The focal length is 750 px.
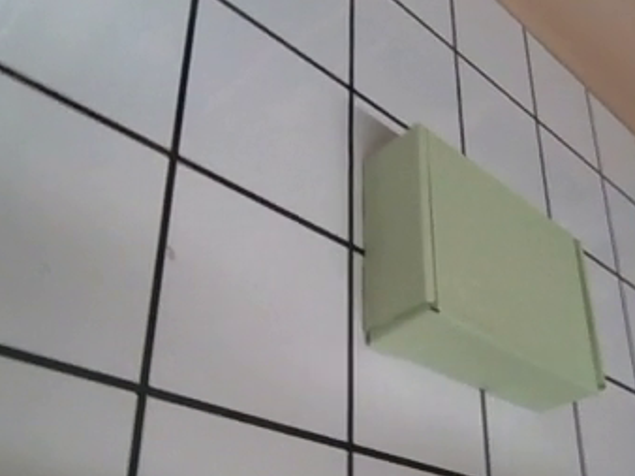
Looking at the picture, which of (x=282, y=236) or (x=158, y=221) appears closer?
(x=158, y=221)

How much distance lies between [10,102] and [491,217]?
0.232m

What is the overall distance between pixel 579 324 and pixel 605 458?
113 mm

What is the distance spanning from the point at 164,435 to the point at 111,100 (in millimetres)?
131

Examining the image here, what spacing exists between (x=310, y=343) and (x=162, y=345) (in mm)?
74

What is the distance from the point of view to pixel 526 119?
1.856 feet

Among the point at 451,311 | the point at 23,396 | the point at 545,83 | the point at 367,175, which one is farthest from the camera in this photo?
the point at 545,83

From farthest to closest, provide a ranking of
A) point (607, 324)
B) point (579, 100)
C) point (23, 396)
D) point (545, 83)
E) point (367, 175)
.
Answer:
point (579, 100)
point (545, 83)
point (607, 324)
point (367, 175)
point (23, 396)

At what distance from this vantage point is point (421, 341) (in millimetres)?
340

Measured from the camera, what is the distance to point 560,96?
0.634 metres

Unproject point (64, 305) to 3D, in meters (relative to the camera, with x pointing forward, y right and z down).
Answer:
(0.249, -0.083, 0.023)

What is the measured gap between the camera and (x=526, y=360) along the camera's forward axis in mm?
361

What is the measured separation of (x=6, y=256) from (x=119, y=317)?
0.136 feet

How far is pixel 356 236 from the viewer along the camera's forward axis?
1.214 feet

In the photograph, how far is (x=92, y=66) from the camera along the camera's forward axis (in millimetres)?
299

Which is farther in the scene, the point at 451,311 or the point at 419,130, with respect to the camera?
the point at 419,130

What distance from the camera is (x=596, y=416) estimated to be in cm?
47.0

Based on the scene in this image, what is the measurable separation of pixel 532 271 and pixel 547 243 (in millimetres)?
33

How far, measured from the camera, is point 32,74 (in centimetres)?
27.8

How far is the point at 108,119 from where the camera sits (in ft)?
0.963

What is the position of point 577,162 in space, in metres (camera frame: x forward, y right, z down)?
(0.609, 0.214, -0.061)

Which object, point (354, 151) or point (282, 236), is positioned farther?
point (354, 151)

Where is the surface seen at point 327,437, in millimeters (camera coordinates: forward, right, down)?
(304, 4, 83)
